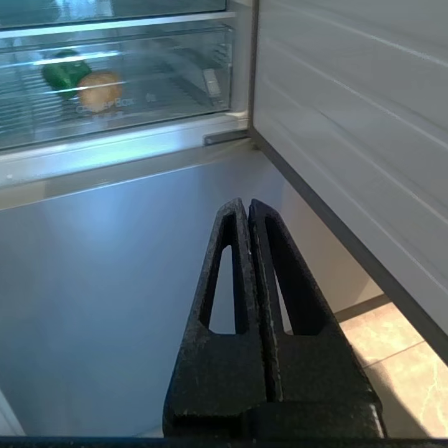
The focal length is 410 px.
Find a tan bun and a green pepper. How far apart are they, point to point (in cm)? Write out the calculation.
Tan bun: at (100, 90), depth ≈ 65.8 cm
Green pepper: at (65, 72), depth ≈ 62.2 cm
Gap in the image plane ≈ 4.7 cm
Depth gap = 65.8 − 62.2 = 3.6 cm
Total distance = √(gap in the image plane² + depth gap²) = √(4.7² + 3.6²) = 5.9 cm
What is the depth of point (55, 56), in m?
0.60
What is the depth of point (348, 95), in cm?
43.0
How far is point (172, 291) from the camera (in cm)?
83.1
